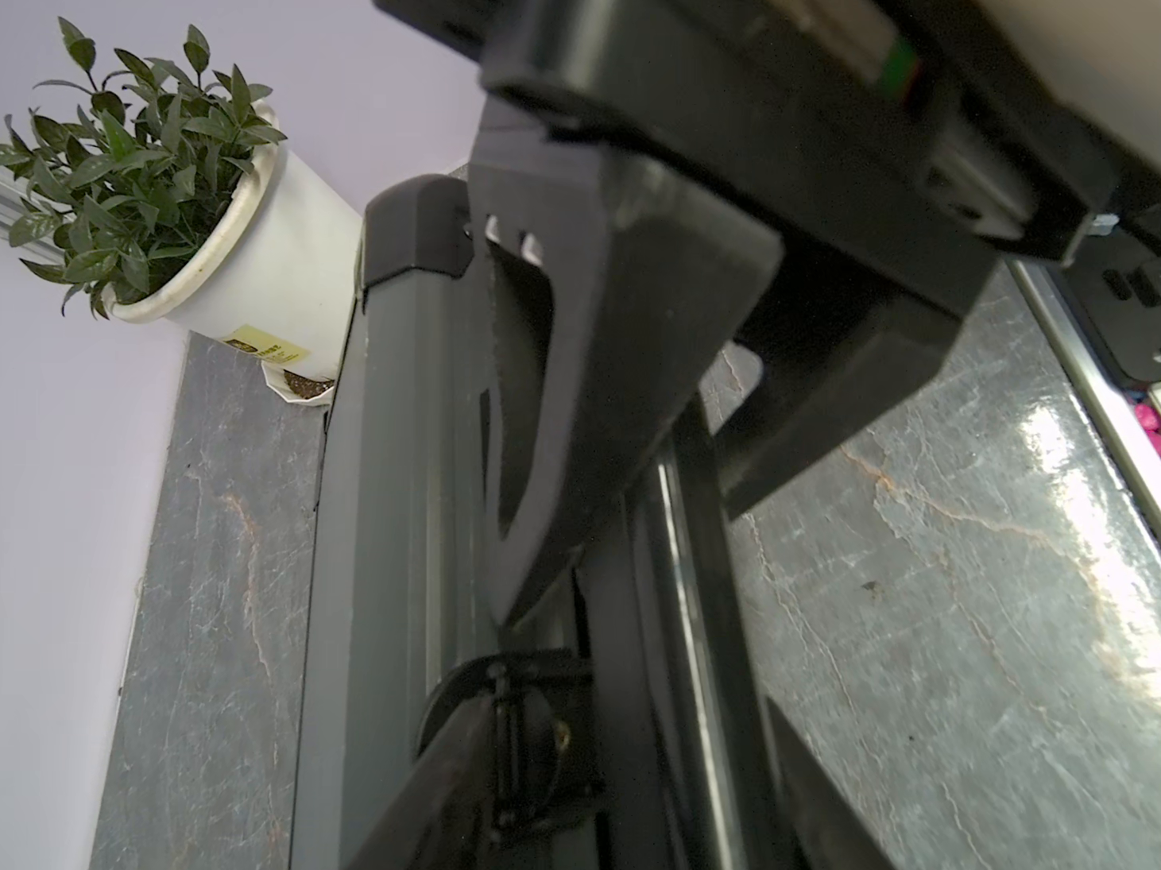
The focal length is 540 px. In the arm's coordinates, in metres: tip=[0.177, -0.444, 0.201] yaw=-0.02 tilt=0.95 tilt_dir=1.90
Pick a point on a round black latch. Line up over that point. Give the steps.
Round black latch: pixel (521, 742)
Spot straight below the gripper: (606, 728)
Offset right in the image: about -0.006 m
Offset up in the image: about -0.001 m
Image right, in the arm's axes = (cos(yaw), sin(yaw)) = (cos(-0.02), sin(-0.02)) = (1.000, -0.020)
Image up, in the arm's axes = (-sin(yaw), cos(yaw)) = (0.020, 1.000)
Move = offset right * image right + offset up * image up = -0.006 * (1.000, -0.020) + (-0.001) * (0.020, 1.000) = (-0.006, -0.001) m
Target = tip + move = (0.177, -0.444) + (-0.006, -0.001) = (0.171, -0.445) m
Length of the move = sqrt((-0.006)^2 + (-0.001)^2) = 0.006 m
Lined up to begin with (within 0.02 m)? 0.006 < 0.02, so yes
